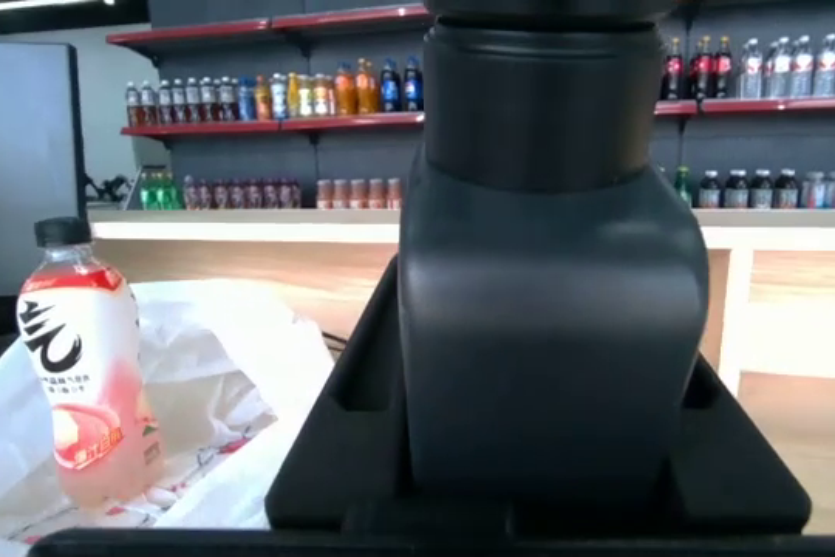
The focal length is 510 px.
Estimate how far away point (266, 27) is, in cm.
173.6
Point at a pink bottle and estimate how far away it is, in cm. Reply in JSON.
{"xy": [85, 386], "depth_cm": 34.6}
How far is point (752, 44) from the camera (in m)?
1.57
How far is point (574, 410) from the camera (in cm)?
6.6
